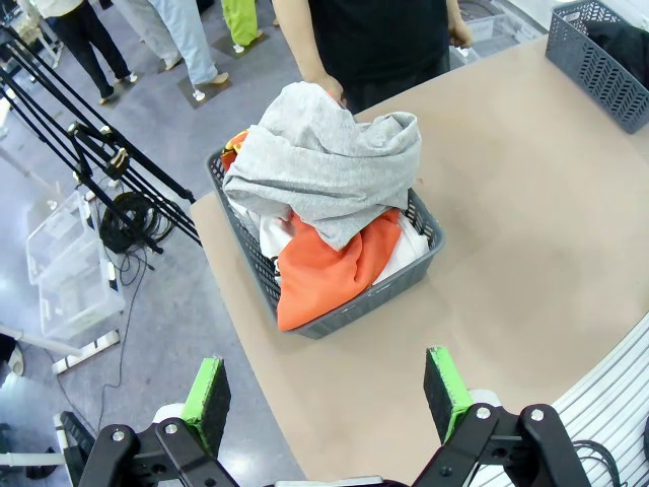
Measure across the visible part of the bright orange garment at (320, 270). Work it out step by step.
Actual size ≈ 12.2 cm
Endpoints: (280, 272), (383, 267)
Size in pixels = sqrt((383 - 280)^2 + (272 - 267)^2) = 103 px
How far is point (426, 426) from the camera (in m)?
0.441
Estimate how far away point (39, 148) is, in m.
2.394
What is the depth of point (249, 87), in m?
2.031
